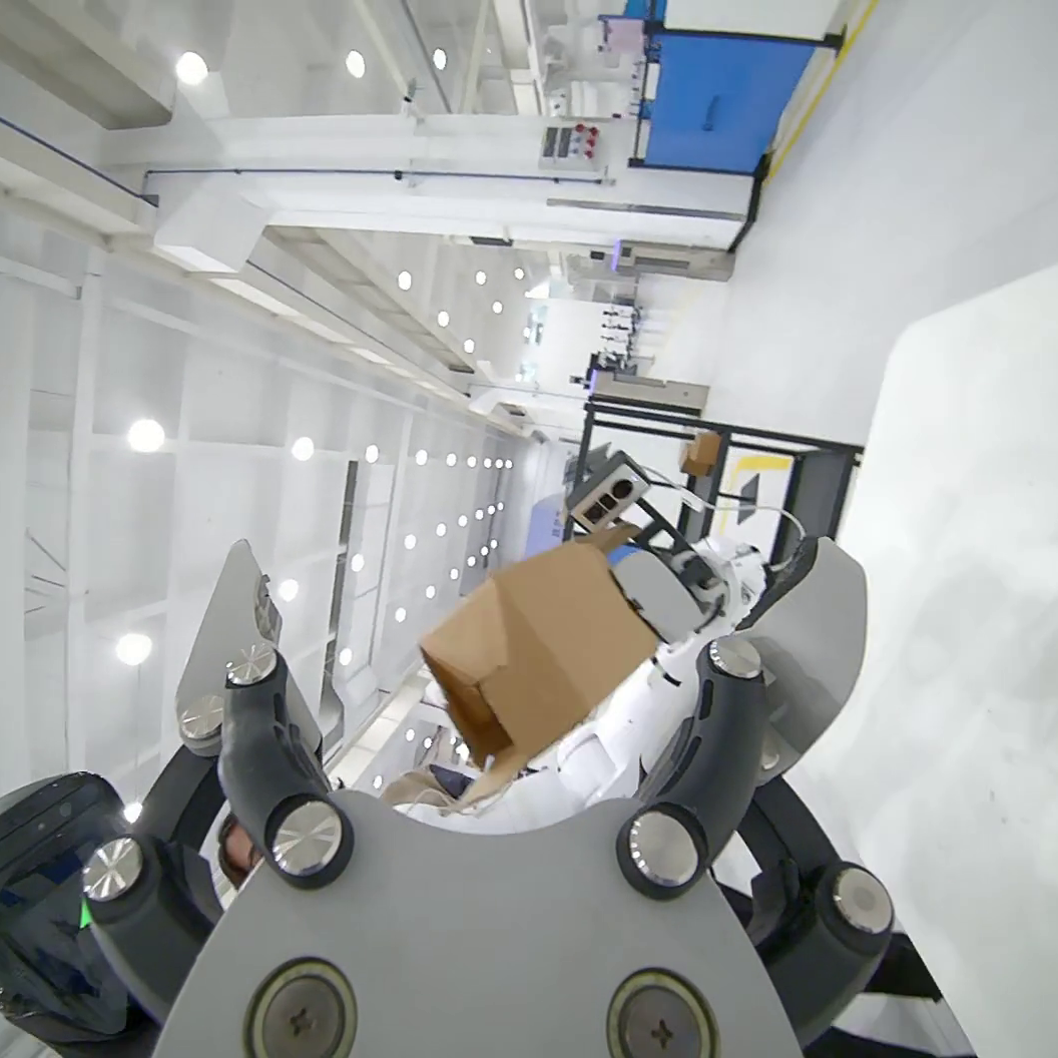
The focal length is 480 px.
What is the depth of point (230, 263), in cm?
305.2
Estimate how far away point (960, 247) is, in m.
1.406
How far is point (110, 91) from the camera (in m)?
2.356
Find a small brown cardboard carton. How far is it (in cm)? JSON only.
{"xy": [542, 640], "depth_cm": 26.0}
